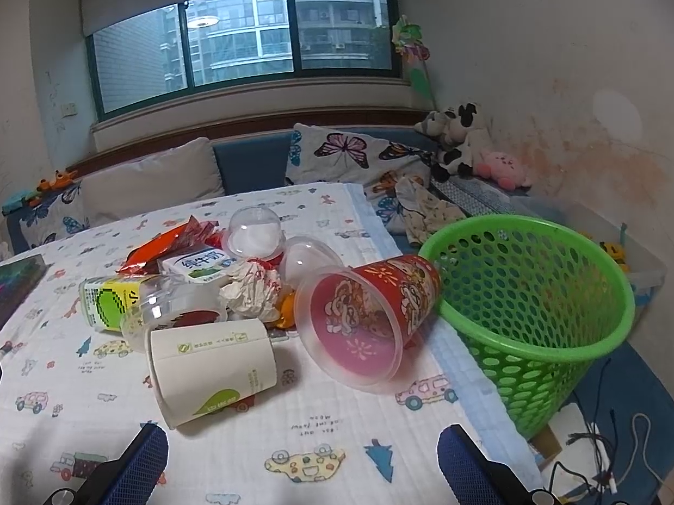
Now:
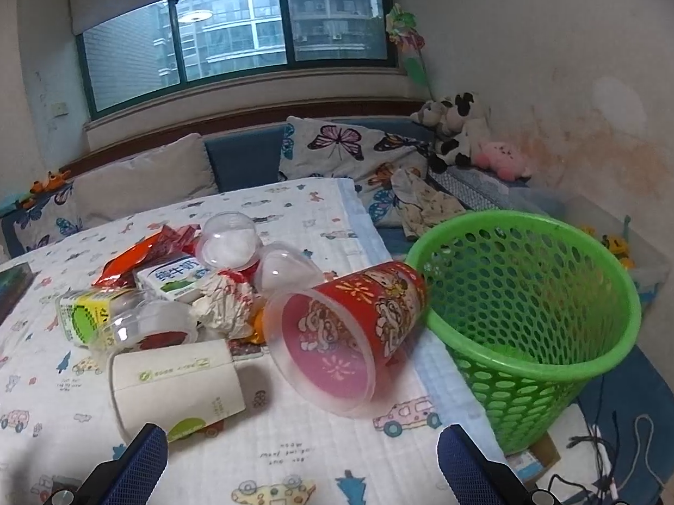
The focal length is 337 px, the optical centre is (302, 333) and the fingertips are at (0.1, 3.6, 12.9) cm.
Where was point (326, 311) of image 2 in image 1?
[349, 297]
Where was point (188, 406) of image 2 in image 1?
[226, 376]
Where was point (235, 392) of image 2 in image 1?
[270, 365]
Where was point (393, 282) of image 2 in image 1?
[412, 271]
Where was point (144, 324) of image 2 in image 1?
[176, 304]
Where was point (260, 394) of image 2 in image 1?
[288, 372]
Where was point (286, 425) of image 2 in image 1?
[315, 399]
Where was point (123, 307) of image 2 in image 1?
[153, 289]
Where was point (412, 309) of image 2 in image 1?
[428, 295]
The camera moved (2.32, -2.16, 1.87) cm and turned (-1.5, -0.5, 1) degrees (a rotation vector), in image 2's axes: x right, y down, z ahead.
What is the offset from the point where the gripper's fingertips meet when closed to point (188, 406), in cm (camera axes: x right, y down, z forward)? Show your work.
In image 1: (226, 376)
Lens distortion: too large to triangulate
Depth ≈ 19.8 cm
Right of the camera ≈ -7.1 cm
Down from the camera ≈ 4.6 cm
From the fingertips = (right, down, depth) - fingertips = (-7.1, 4.6, 19.8) - (0.1, 3.6, 12.9) = (-7.2, 1.0, 6.9) cm
Would the fingertips close on that exact spot? no
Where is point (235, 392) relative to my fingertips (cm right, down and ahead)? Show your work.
In image 1: (270, 365)
Lens distortion: small
Corrected for the turn = (270, 365) rotated by (1.5, 0.5, -1) degrees = (274, 357)
Shift in x = 274 - 235 = 39 px
Pixels from centre = 274 - 302 = -28 px
Depth = (focal length * move right - pixels from centre * move ahead) / shift = (337 * 2.32 - (-28) * 1.87) / 39 = (781.84 - (-52.36)) / 39 = 834.2 / 39 = 21.4 cm
Right of the camera ≈ -4.4 cm
Down from the camera ≈ 3.9 cm
From the fingertips = (right, down, depth) - fingertips = (-4.4, 3.9, 21.4) - (0.1, 3.6, 12.9) = (-4.5, 0.3, 8.5) cm
Would the fingertips close on that exact spot? no
